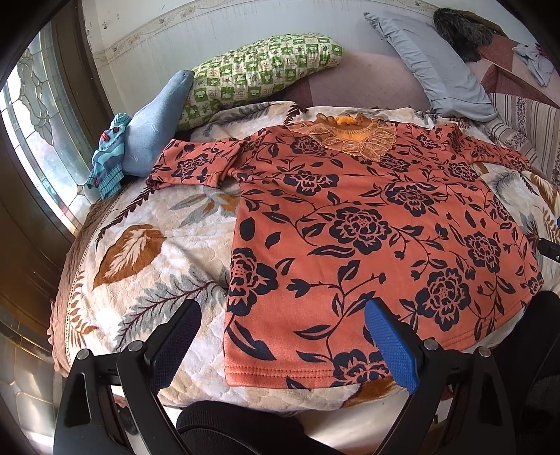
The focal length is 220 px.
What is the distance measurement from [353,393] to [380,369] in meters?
0.045

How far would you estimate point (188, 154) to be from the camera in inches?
18.08

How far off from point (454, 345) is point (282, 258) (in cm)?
22.0

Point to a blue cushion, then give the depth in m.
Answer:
(154,126), 0.471 m

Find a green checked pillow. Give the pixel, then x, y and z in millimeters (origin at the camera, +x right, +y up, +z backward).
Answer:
(259, 70), at (-67, 503, -523)

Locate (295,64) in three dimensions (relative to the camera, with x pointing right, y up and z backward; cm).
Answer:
(4.3, 53.3, -52.5)

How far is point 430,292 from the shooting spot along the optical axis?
0.641ft

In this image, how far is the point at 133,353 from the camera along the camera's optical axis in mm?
61

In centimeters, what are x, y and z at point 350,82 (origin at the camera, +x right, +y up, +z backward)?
(24.3, 54.1, -60.5)

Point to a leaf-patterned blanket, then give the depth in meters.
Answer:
(147, 259), 0.291 meters

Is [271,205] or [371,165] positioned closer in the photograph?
[271,205]

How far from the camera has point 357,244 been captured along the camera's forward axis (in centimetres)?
25.4

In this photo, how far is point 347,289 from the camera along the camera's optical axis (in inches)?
8.62

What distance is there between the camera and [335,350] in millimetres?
182

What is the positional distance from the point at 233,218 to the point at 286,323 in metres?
0.168

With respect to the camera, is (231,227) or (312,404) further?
(231,227)

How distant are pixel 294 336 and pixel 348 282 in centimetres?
8.0

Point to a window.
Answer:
(39,116)

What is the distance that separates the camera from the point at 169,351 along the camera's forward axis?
0.071m

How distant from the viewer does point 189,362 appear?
0.203m

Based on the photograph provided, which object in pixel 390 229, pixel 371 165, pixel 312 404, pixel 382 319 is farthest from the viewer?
pixel 371 165
